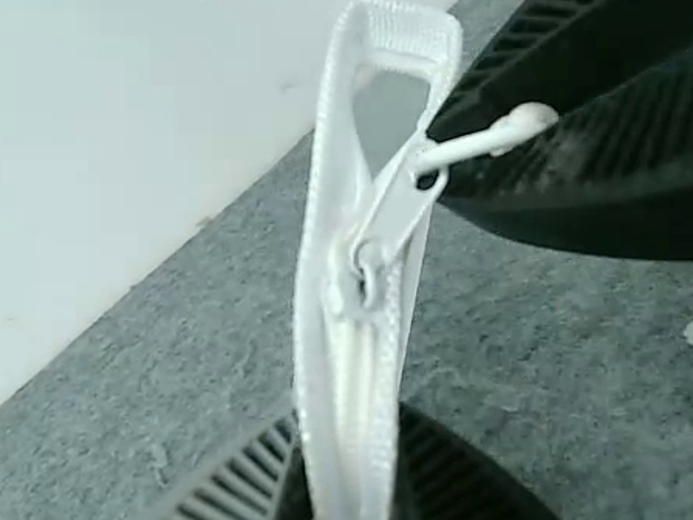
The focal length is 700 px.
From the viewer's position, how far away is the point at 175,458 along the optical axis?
13.46 inches

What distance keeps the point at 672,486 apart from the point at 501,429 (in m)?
0.07

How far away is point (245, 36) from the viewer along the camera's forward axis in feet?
1.65

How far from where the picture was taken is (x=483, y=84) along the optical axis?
5.14 inches

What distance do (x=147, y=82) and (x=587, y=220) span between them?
1.403 ft

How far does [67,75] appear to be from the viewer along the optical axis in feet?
1.48

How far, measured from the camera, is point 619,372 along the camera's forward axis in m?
0.26

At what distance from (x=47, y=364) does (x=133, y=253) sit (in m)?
0.10

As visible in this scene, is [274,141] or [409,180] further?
[274,141]

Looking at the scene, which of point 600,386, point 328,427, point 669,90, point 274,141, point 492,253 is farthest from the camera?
point 274,141

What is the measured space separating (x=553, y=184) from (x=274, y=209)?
34.7 cm

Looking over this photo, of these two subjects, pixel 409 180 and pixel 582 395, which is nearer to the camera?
pixel 409 180

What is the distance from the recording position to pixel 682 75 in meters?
0.09

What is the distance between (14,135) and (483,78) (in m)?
0.39

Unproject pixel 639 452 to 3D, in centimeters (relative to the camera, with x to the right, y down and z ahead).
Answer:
(10.2, 6.7, 23.6)

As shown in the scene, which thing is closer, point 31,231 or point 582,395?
point 582,395

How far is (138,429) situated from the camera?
0.37m

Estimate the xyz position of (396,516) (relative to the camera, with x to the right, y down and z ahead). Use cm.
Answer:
(0.8, 4.1, 11.0)

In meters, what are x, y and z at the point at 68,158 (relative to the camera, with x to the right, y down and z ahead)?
(-0.178, -0.065, 0.468)

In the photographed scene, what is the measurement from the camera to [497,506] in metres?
0.10

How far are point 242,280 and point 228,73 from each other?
17.4cm

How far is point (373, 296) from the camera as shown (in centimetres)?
12.0

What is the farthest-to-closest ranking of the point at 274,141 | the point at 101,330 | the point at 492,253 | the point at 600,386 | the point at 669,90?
1. the point at 274,141
2. the point at 101,330
3. the point at 492,253
4. the point at 600,386
5. the point at 669,90
